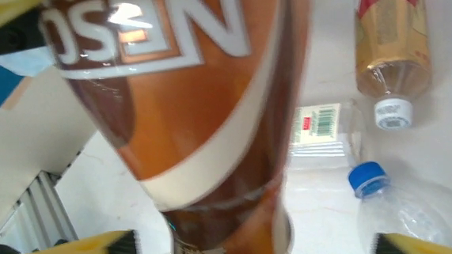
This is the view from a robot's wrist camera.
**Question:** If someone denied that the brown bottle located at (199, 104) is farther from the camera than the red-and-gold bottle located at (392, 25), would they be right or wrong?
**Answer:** right

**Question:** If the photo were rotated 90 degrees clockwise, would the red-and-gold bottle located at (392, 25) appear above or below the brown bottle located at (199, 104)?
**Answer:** below

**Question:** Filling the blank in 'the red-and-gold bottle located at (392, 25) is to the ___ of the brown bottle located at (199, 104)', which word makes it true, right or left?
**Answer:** right

